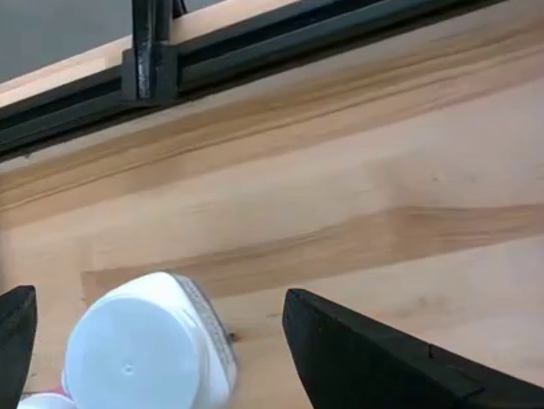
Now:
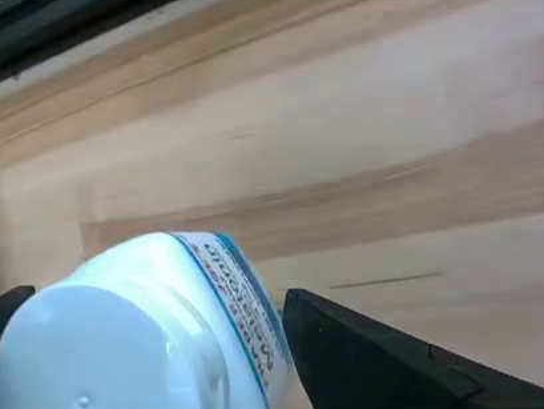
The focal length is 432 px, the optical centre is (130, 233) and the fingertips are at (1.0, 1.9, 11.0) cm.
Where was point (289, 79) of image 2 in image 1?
[235, 173]
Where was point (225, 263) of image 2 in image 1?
[198, 296]
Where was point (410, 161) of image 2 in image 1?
[310, 232]
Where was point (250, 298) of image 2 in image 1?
[213, 319]
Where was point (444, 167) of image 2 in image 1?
[329, 236]
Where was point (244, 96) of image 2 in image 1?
[204, 182]
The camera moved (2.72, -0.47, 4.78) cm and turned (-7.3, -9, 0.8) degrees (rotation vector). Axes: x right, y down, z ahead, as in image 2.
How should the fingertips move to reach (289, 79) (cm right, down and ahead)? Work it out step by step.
Match in image 1: (235, 173)
Lens distortion: small
Without the rotation = (235, 173) rotated by (7.3, 9, -0.8) degrees = (313, 108)
Disparity in y = 108 − 79 = 29 px
Pixels from centre = 108 − 233 = -125 px
Depth = (focal length × move down − pixels from centre × move ahead) / disparity = (432 × (-0.47) − (-125) × 4.78) / 29 = (-203.04 − (-597.5)) / 29 = 394.46 / 29 = 13.6 cm
Right of the camera = (x − centre x) × depth / focal length = (289 − 130) × 13.6 / 432 = 5.0 cm
Down from the camera = (y − centre y) × depth / focal length = (79 − 233) × 13.6 / 432 = -4.8 cm
From the fingertips = (right, down, depth) − fingertips = (5.0, -4.8, 13.6) − (1.0, 1.9, 11.0) = (4.0, -6.7, 2.6) cm
Between the fingers? no
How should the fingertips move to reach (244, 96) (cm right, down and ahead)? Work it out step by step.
Match in image 1: (204, 182)
Lens distortion: small
Without the rotation = (204, 182) rotated by (7.3, 9, -0.8) degrees = (278, 120)
Disparity in x = 278 − 244 = 34 px
Pixels from centre = 278 − 130 = 148 px
Depth = (focal length × move right − pixels from centre × move ahead) / disparity = (432 × 2.72 − 148 × 4.78) / 34 = (1175.04 − 707.44) / 34 = 467.6 / 34 = 13.8 cm
Right of the camera = (x − centre x) × depth / focal length = (244 − 130) × 13.8 / 432 = 3.6 cm
Down from the camera = (y − centre y) × depth / focal length = (96 − 233) × 13.8 / 432 = -4.4 cm
From the fingertips = (right, down, depth) − fingertips = (3.6, -4.4, 13.8) − (1.0, 1.9, 11.0) = (2.6, -6.3, 2.8) cm
Between the fingers? no
